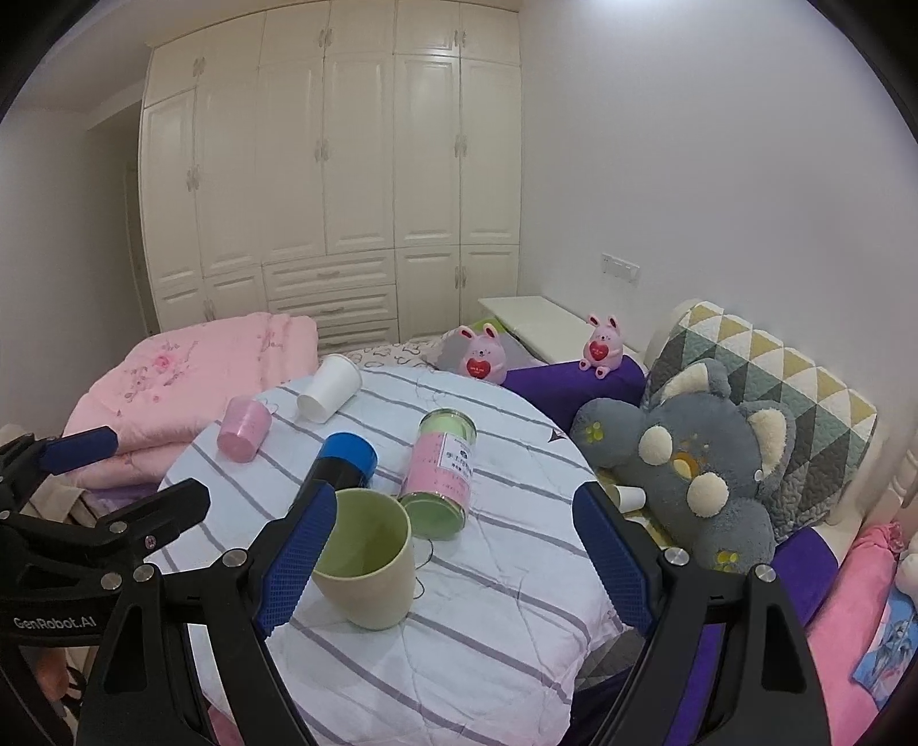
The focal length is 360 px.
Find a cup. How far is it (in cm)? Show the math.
Location: (336, 381)
Edges: (312, 378), (346, 401)
Size in pixels = √((346 - 312)² + (401 - 378)²) = 41 px
Physical size ≈ 5.8 cm
Depth = focal length · physical size / size in pixels = 360 · 5.8 / 41 = 50.9 cm
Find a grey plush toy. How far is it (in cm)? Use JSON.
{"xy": [705, 459], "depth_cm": 58.5}
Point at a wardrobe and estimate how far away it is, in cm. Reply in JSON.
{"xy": [330, 156], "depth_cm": 152.8}
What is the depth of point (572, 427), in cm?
86.9
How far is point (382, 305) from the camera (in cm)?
203.9
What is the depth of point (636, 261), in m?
1.17
